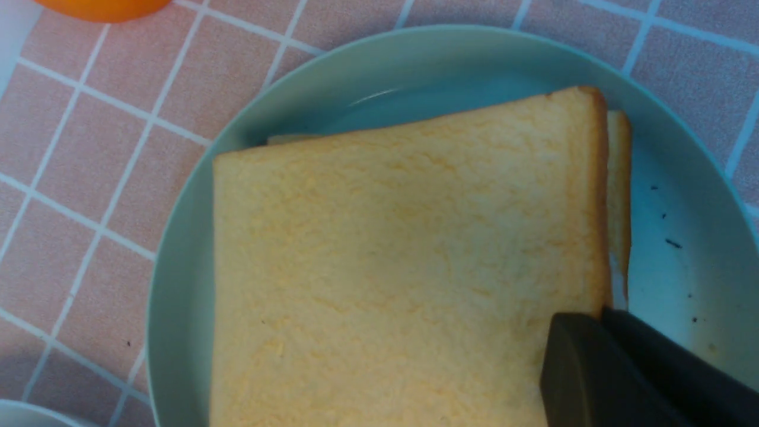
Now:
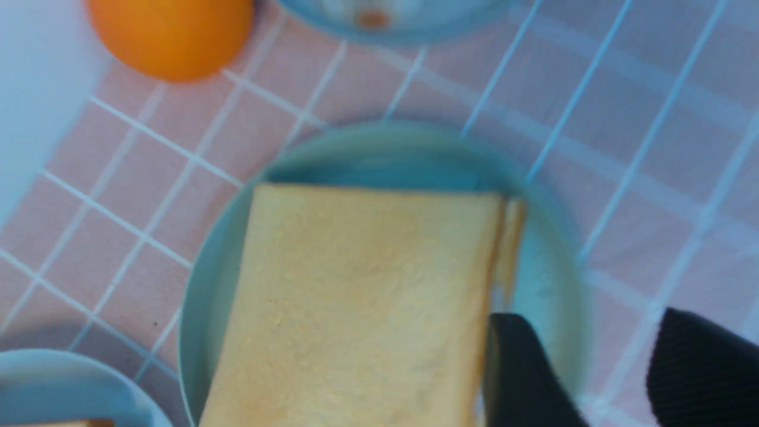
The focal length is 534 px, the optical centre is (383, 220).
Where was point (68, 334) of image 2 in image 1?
[24, 367]
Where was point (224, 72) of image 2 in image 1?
[177, 1]
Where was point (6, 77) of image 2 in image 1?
out of view
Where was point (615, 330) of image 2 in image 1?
out of view
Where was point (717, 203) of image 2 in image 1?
out of view
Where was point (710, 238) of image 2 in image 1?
out of view
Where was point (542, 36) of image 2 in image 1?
out of view
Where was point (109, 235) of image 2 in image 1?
[60, 233]
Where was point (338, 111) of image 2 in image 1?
[333, 26]
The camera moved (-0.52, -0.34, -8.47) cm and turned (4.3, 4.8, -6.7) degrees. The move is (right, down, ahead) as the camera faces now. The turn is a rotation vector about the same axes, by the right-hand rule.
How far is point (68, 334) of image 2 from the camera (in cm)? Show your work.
Match in image 1: (24, 367)
Lens distortion: small
Without the rotation = (24, 367) rotated by (-4.3, -4.8, 6.7) degrees = (-73, 372)
Parallax in x = -73 - 68 = -141 px
Pixels from centre = -73 - 383 = -456 px
Depth = (focal length * move right - pixels from centre * move ahead) / parallax = (534 * (-0.52) - (-456) * (-8.47)) / (-141) = (-277.68 - 3862.32) / (-141) = -4140 / (-141) = 29.4 cm
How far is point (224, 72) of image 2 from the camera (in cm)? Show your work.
Match in image 1: (177, 1)
Lens distortion: small
Without the rotation = (177, 1) rotated by (-4.3, -4.8, 6.7) degrees = (156, 15)
Parallax in x = 156 - 224 = -68 px
Pixels from centre = 156 - 383 = -227 px
Depth = (focal length * move right - pixels from centre * move ahead) / parallax = (534 * (-0.52) - (-227) * (-8.47)) / (-68) = (-277.68 - 1922.69) / (-68) = -2200.37 / (-68) = 32.4 cm
